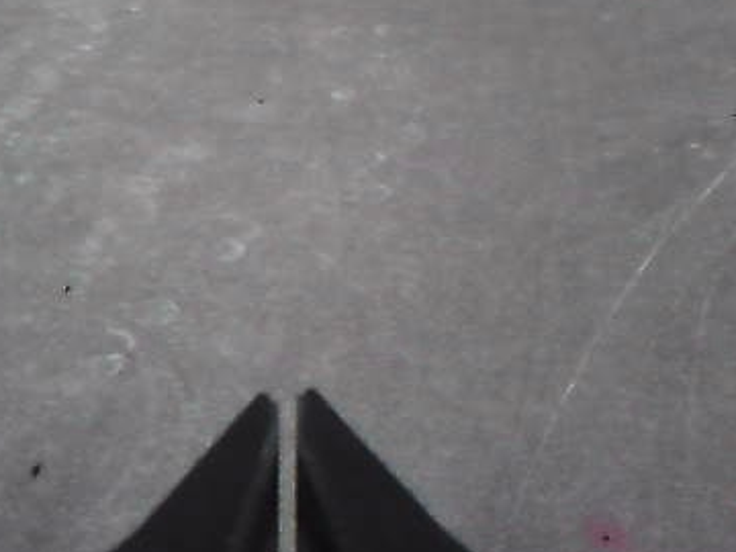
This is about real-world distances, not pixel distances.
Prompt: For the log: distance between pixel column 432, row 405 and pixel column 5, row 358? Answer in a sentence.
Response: I get 14.0 cm.

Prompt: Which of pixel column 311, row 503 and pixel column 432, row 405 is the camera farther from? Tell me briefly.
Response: Pixel column 432, row 405, by depth.

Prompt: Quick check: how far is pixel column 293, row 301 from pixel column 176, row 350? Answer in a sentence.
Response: I get 4.6 cm.

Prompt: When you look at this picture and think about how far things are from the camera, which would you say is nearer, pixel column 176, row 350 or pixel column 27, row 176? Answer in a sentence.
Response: Pixel column 176, row 350 is nearer.

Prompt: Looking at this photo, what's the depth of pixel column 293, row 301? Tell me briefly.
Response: Somewhere near 32.8 cm.

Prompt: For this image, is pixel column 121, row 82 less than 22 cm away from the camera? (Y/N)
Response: N

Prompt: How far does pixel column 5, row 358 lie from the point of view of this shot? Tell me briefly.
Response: Estimated at 29.9 cm.

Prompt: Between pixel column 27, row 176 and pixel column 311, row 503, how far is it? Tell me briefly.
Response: 32.9 cm or so.

